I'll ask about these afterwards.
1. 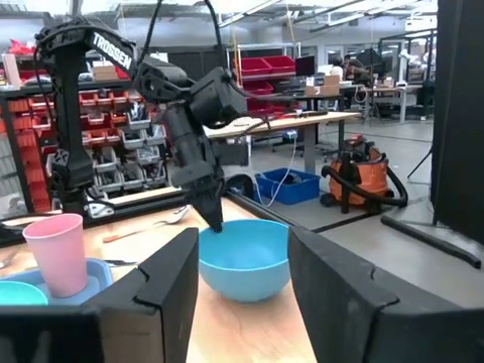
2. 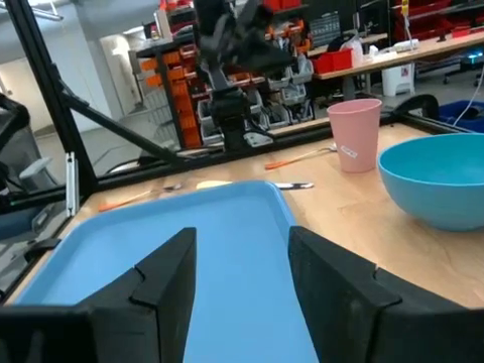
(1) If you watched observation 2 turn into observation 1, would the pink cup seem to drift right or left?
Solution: Left.
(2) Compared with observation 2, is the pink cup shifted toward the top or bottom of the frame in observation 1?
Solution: Bottom.
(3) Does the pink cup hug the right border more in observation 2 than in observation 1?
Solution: Yes.
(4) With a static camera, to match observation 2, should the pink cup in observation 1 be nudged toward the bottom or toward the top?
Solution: Toward the top.
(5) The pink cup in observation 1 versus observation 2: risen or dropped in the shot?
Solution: Dropped.
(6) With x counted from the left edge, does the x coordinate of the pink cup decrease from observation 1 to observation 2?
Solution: No.
